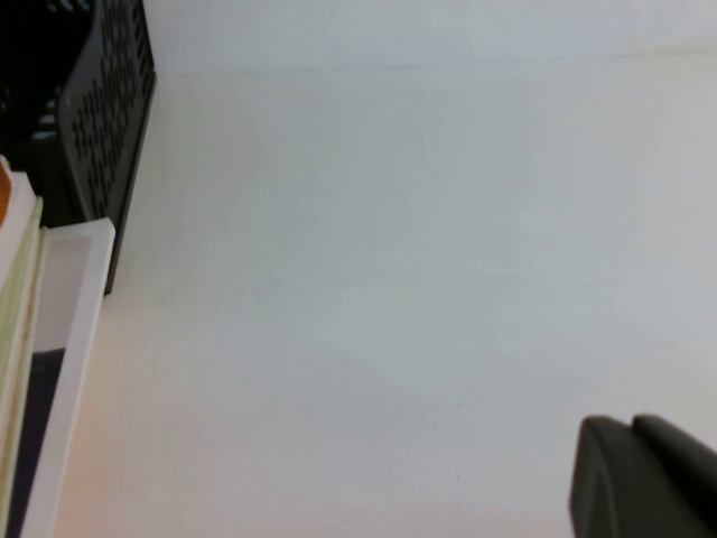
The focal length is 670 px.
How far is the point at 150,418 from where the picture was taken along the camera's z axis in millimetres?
292

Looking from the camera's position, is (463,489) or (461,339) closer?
(463,489)

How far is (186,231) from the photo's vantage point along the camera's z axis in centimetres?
39.4

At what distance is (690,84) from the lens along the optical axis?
52.2 centimetres

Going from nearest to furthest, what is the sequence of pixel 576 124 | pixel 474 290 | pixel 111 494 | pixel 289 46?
1. pixel 111 494
2. pixel 474 290
3. pixel 576 124
4. pixel 289 46

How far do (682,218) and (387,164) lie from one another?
18.2 centimetres

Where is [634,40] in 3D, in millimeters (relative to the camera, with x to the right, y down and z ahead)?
(227, -198, 546)

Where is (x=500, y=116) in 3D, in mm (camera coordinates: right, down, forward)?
(107, -124, 489)

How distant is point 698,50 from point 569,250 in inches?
11.63

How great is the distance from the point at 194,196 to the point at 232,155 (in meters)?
0.05

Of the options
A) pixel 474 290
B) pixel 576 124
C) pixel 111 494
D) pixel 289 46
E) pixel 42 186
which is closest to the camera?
pixel 111 494

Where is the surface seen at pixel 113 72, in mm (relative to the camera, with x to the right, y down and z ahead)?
(-142, -127, 402)

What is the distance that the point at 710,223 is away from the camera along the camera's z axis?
15.53 inches

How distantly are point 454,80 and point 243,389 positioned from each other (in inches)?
13.31

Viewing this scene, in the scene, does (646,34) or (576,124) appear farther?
(646,34)

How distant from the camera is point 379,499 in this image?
0.857ft

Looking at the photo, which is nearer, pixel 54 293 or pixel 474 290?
pixel 54 293

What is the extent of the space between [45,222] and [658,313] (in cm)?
29.8

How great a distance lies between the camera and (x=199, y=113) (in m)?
0.50

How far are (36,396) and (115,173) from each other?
0.602 ft

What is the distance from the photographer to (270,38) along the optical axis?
53.2 cm

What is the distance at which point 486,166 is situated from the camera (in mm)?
440

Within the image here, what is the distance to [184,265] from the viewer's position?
0.37 meters
